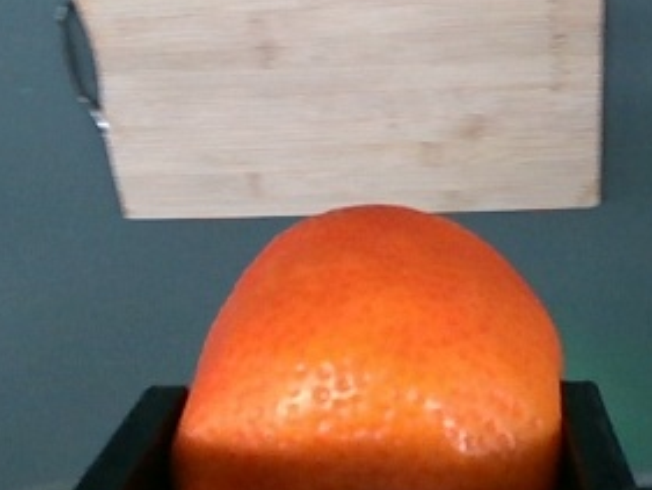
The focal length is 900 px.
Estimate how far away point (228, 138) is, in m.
0.60
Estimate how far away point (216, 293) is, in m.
0.66
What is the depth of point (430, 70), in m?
0.57
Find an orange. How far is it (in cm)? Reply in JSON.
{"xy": [370, 433], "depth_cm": 12.8}
